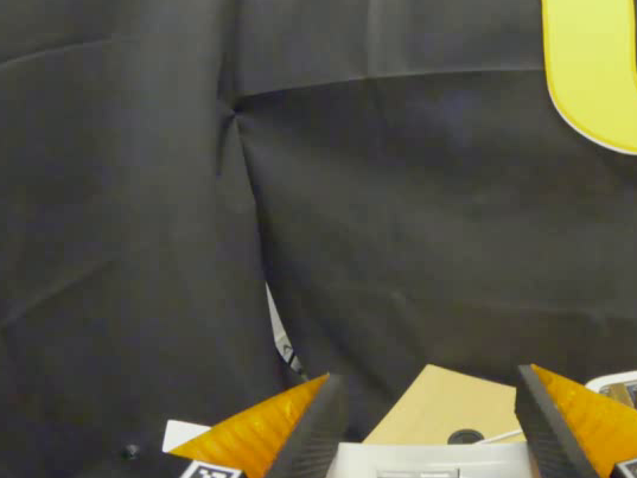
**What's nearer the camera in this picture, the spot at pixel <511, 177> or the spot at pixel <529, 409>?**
The spot at pixel <529, 409> is closest.

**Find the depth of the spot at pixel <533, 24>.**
Looks like 0.354m.

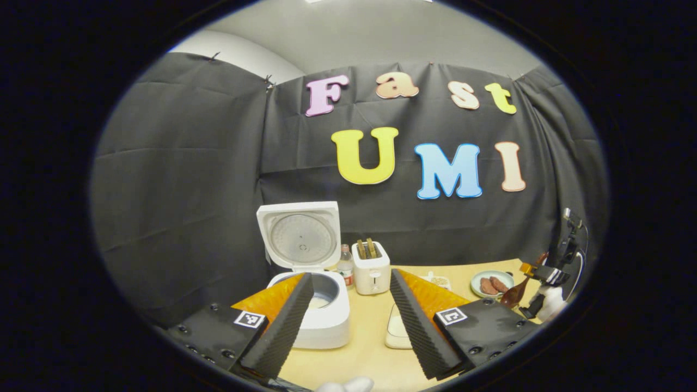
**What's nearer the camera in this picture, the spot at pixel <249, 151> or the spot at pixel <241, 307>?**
The spot at pixel <241, 307> is closest.

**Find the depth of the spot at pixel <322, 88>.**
Looks like 0.941m.

